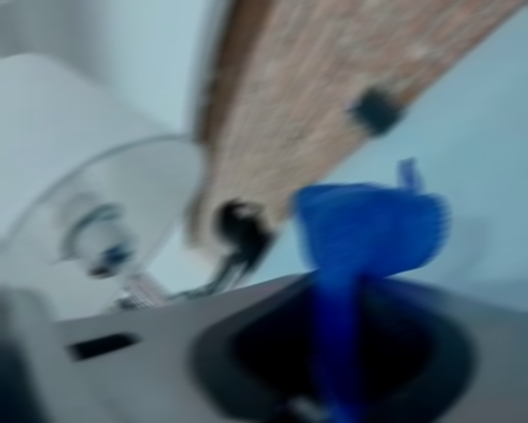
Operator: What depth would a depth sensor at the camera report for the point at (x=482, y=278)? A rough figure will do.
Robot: About 10 centimeters from the camera.
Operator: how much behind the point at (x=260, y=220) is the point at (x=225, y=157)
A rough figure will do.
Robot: Estimated 22 centimeters.
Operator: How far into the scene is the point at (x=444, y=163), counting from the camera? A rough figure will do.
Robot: Close to 20 centimeters.
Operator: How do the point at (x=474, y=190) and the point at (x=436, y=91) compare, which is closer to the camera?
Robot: The point at (x=474, y=190) sits closer.
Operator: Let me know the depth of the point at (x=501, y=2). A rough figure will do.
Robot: Its depth is about 14 centimeters.
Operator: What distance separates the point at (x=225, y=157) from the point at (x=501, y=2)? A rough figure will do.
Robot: Roughly 142 centimeters.
